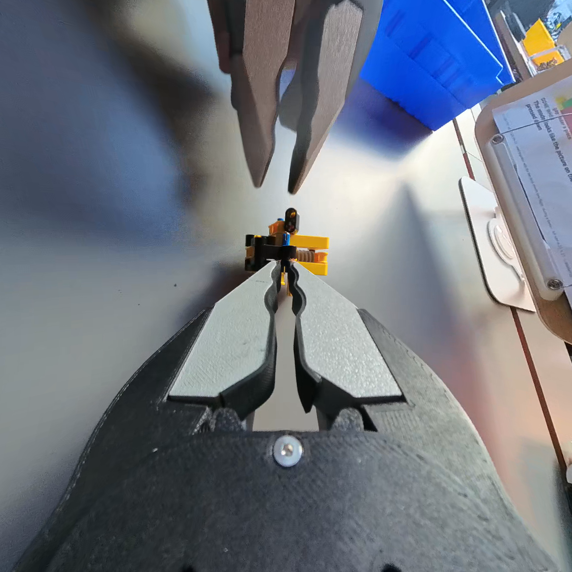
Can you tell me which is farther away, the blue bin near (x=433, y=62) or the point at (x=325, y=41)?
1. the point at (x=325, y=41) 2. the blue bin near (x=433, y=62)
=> 2
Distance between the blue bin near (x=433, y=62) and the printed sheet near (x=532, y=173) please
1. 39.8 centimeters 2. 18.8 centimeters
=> 2
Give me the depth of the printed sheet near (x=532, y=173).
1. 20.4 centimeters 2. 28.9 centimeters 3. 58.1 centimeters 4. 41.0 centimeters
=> 2
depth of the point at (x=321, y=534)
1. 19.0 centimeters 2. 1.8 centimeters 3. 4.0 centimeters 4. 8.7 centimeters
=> 3
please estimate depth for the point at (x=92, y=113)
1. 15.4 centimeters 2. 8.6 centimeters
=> 1
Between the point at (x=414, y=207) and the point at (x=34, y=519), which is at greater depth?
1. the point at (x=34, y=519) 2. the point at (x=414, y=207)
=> 2
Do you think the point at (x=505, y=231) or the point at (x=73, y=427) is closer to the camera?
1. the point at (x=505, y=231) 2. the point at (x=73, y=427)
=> 2
